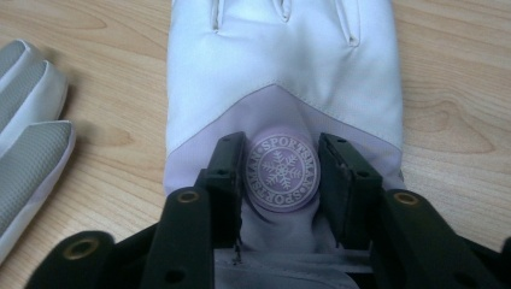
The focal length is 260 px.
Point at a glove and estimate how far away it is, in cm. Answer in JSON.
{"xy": [285, 65], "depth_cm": 10.5}
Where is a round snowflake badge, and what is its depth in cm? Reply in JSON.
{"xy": [282, 164], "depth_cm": 9.0}
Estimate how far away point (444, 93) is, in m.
0.127
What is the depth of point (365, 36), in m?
0.105
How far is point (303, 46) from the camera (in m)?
0.103
